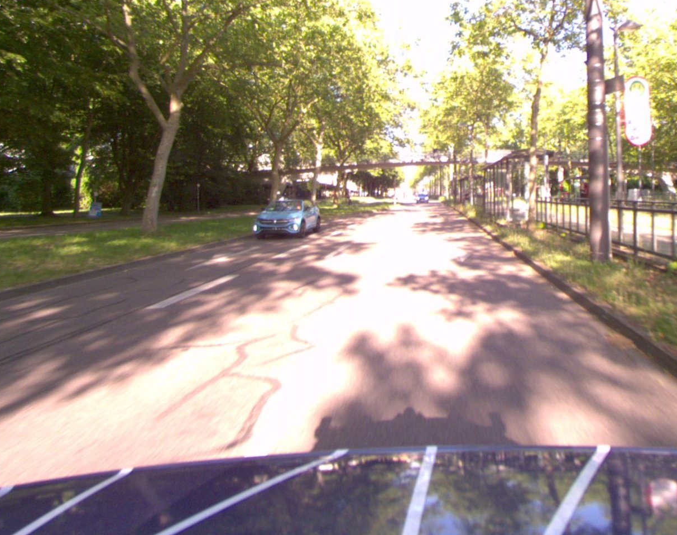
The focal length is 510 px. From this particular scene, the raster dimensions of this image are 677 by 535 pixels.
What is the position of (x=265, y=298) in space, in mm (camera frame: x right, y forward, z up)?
(-1117, 9061, -475)

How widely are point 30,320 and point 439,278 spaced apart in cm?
651

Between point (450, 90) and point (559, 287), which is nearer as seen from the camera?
point (559, 287)

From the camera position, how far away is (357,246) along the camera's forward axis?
1659 centimetres

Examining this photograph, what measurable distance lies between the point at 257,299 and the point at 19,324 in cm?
325

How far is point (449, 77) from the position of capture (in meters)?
28.5

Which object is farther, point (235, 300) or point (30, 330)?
point (235, 300)

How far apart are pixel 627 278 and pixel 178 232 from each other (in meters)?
16.5

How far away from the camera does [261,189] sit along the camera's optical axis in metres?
59.2

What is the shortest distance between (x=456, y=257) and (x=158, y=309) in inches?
271

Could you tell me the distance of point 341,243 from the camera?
17.8 metres

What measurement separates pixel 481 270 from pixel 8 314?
26.7 feet

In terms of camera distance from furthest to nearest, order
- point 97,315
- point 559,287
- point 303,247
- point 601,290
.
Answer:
point 303,247
point 97,315
point 559,287
point 601,290

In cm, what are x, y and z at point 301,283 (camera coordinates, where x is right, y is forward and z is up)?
(-59, 1029, -29)

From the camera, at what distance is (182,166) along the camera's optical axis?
37.6 meters

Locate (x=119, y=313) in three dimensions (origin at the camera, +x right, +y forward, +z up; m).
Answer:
(-3.20, 8.71, -0.63)

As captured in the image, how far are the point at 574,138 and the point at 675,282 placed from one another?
52.6 m

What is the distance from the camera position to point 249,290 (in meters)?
9.96

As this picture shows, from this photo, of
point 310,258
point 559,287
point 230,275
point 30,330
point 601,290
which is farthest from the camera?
point 310,258

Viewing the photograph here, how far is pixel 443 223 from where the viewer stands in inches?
1024

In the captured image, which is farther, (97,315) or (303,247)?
(303,247)

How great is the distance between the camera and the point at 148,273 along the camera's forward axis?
12902mm

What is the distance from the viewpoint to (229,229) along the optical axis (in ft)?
73.7
